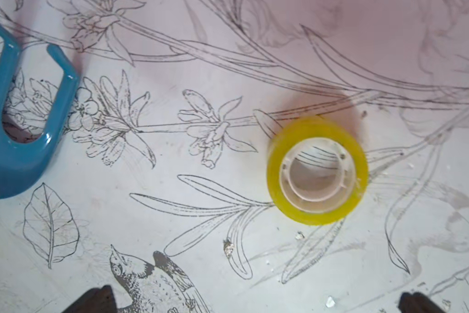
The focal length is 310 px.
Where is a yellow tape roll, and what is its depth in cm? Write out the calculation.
Position in the image: (312, 128)
Edges: (277, 134), (352, 209)
Span in the image = sqrt((352 - 277)^2 + (209 - 134)^2) = 106 px
Actual span: about 4.8 cm
Depth = focal length * actual span / span in the image = 310 * 4.8 / 106 = 14.0 cm
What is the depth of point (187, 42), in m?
0.149
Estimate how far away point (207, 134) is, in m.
0.158
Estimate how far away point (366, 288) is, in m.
0.174
